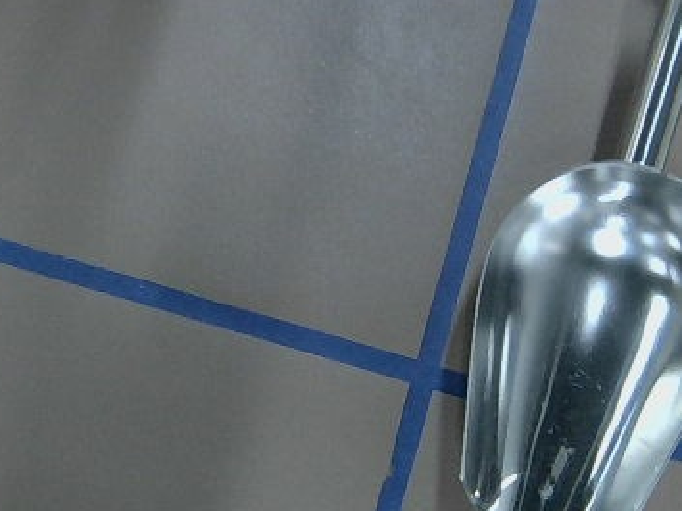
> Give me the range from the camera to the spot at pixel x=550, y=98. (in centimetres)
39.6 cm
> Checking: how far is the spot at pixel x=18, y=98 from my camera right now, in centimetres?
37.3 cm
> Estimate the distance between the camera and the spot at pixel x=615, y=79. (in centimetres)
40.1 cm
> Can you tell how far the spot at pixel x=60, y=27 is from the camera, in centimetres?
38.0 cm
